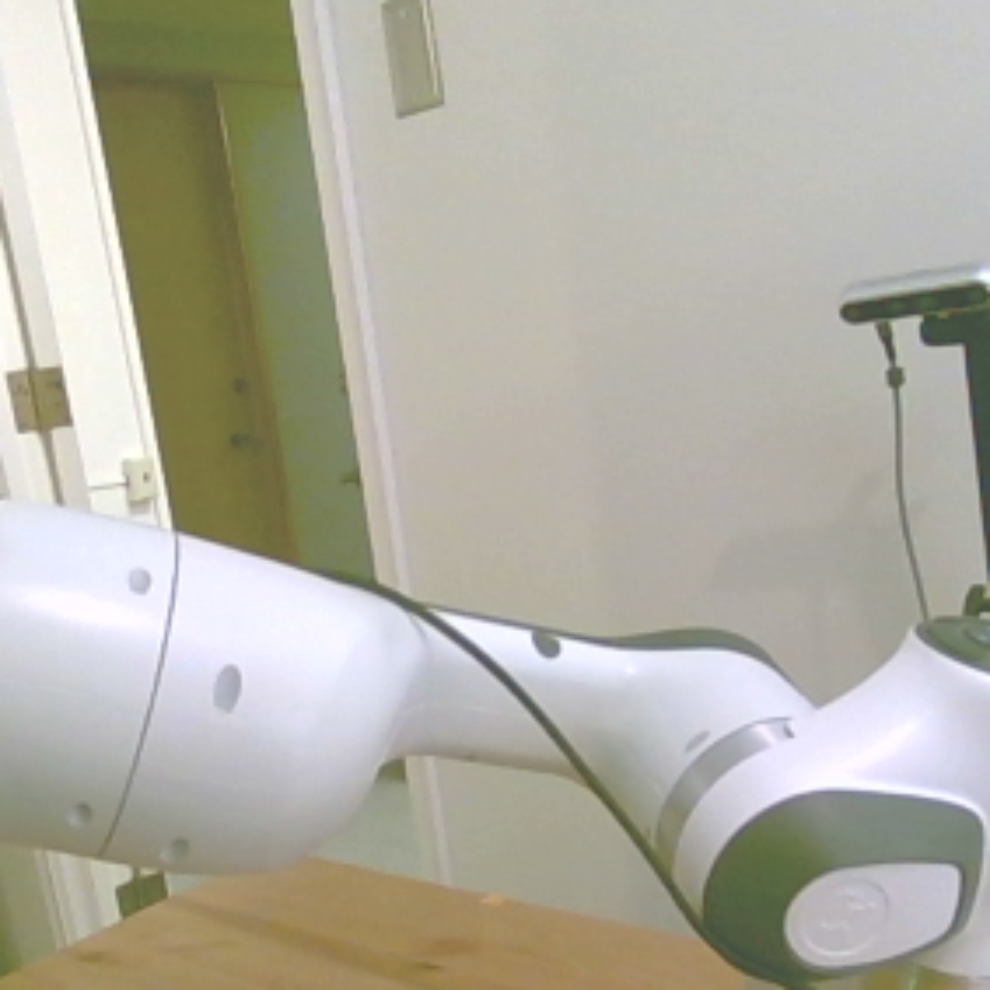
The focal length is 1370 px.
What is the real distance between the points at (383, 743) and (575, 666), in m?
0.15
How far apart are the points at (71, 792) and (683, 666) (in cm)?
27.9
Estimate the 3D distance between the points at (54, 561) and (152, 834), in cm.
8.4
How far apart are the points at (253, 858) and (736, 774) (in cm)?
18.7
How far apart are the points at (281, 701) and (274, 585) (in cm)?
4.0
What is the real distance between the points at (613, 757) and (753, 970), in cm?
11.3
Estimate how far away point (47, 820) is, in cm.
39.8
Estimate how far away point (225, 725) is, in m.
0.40
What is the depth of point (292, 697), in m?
0.40
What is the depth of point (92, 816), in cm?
39.9
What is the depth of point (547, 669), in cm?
56.1
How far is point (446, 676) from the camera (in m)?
0.54
